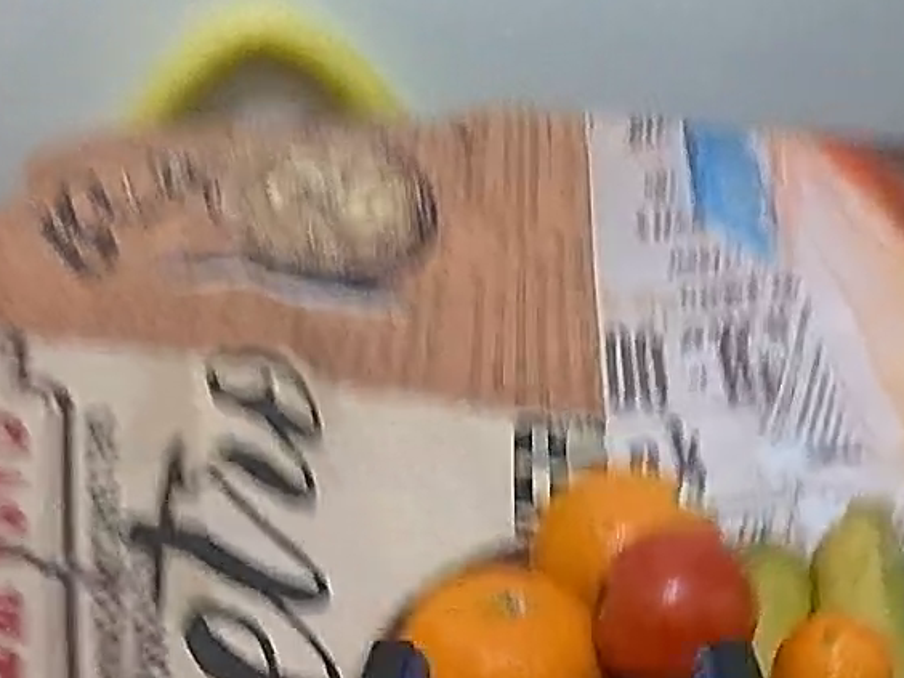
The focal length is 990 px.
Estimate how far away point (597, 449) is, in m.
0.431
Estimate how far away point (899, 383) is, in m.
0.471
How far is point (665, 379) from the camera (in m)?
0.479
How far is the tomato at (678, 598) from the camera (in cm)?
27.4
